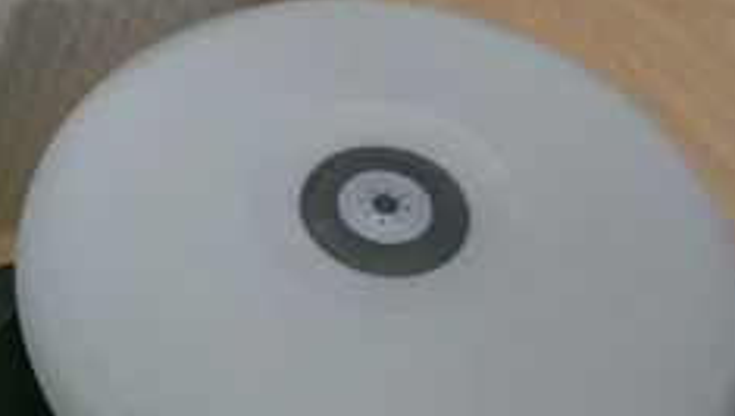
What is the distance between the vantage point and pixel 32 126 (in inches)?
4.08

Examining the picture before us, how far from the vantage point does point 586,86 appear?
0.288 feet

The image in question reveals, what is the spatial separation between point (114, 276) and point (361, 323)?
0.02m

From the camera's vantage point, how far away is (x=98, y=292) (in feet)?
0.20

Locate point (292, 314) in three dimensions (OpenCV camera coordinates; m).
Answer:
(-0.007, 0.010, 0.061)

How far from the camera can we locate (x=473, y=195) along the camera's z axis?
7.3cm

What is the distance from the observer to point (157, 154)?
7.1cm

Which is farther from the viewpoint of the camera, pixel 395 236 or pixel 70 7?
pixel 70 7

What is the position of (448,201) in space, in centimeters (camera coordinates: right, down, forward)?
(0.8, -0.1, 7.2)

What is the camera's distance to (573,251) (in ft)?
0.23

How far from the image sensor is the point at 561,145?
0.08m

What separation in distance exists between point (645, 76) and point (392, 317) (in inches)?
10.86

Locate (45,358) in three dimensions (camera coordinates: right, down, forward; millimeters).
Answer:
(-29, 14, 58)

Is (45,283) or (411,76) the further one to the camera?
(411,76)

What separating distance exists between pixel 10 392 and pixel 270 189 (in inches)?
1.40

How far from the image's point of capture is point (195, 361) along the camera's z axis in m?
0.06

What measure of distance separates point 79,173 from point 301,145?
0.078 ft

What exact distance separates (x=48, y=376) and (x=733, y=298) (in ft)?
0.21

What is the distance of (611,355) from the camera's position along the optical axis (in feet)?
0.20

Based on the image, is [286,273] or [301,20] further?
[301,20]

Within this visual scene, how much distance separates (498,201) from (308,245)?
0.02 m
